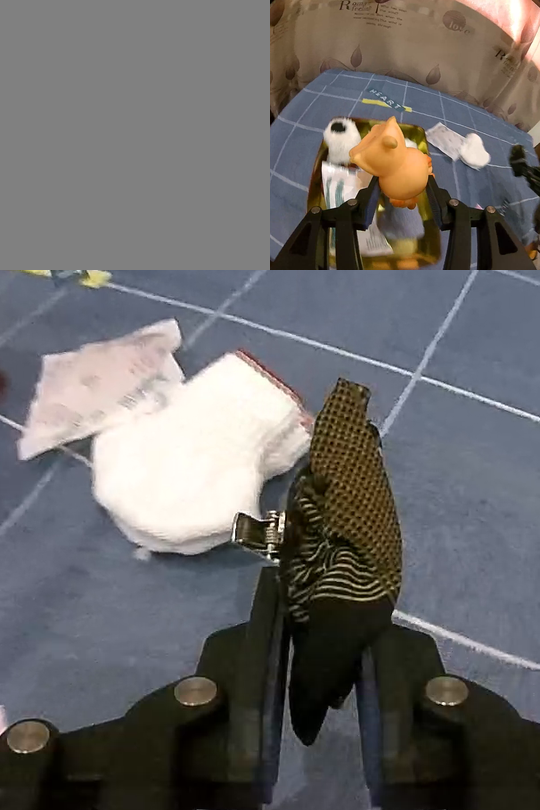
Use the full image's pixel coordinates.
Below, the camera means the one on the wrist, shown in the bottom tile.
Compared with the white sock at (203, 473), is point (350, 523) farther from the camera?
nope
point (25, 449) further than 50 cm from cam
nope
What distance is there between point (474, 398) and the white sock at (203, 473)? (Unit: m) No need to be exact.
0.14 m
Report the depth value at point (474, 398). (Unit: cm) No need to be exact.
25 cm
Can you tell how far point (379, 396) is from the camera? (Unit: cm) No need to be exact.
26 cm
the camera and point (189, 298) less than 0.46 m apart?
yep
